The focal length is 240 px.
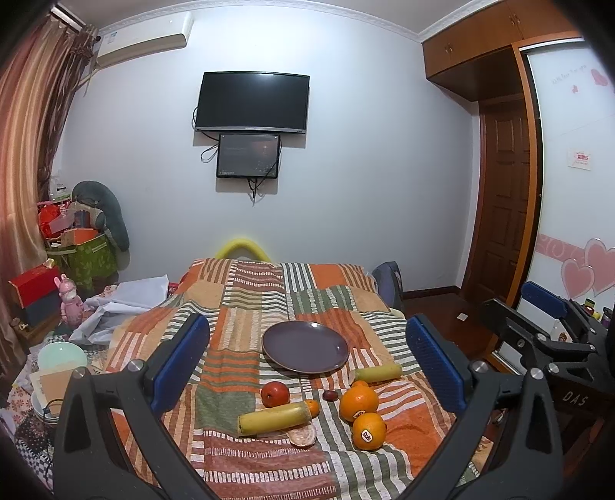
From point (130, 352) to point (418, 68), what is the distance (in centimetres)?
252.0

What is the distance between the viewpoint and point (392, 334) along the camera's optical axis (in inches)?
22.49

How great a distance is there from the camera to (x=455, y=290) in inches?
83.96

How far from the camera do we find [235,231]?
61.02 inches

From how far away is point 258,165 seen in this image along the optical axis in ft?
4.582

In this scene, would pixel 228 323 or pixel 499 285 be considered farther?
pixel 499 285

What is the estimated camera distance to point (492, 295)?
5.414 feet

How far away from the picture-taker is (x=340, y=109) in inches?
57.85

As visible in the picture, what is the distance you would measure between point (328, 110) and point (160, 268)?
1.656m

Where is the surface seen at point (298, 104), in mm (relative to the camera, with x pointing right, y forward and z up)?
(-68, 1346, 940)

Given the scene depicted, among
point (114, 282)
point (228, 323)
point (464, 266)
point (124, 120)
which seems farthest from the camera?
point (464, 266)

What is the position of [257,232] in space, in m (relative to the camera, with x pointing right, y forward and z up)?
(-0.345, 1.585, 0.103)

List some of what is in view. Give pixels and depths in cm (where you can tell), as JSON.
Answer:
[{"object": "long yellow fruit", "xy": [273, 417], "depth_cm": 27.2}, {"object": "blanket", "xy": [245, 307], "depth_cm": 65.8}, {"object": "pink toy", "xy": [71, 302]}, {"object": "beige peel", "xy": [303, 437], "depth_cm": 25.9}, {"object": "red apple", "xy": [275, 394], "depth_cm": 32.8}, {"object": "empty purple plate", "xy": [305, 346], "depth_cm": 50.5}]

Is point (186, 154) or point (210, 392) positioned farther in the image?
point (186, 154)

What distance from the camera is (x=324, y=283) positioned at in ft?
2.665

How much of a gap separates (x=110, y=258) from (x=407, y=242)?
2.330 meters

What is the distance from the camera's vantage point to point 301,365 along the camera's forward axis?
439 millimetres

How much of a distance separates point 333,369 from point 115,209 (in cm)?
165.1
